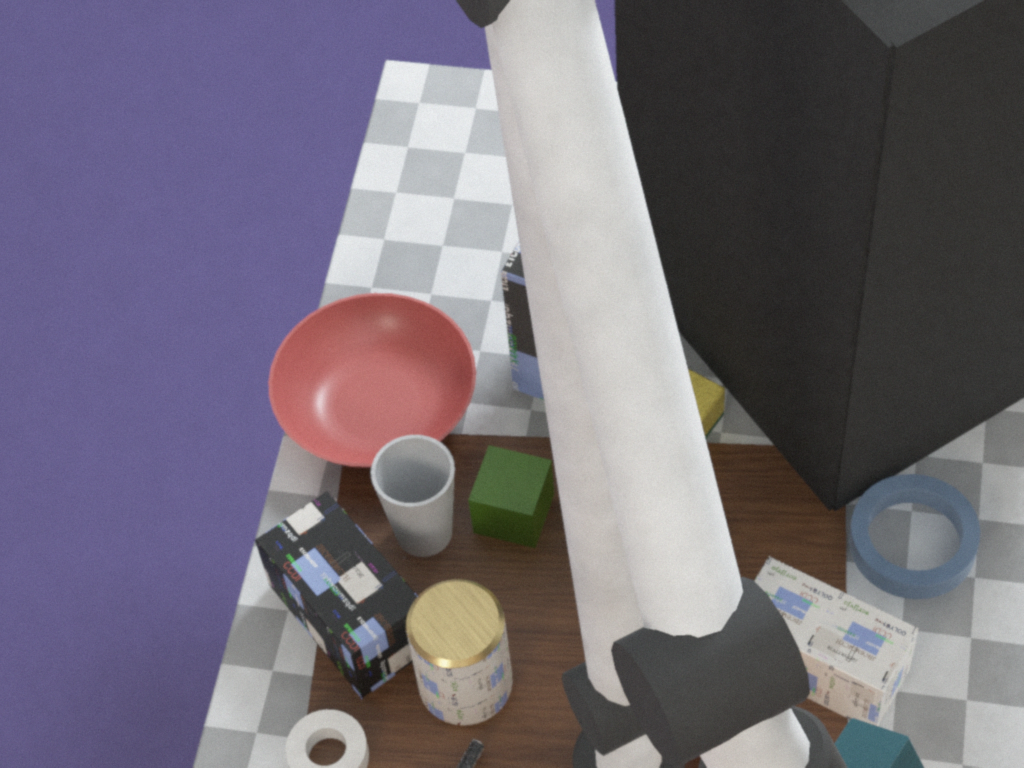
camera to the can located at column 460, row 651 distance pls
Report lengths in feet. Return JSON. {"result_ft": 5.3}
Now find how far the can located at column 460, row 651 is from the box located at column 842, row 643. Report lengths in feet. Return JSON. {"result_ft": 0.9}
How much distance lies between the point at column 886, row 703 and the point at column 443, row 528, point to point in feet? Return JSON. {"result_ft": 1.2}
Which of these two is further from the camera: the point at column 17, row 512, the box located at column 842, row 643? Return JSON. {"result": "point at column 17, row 512"}
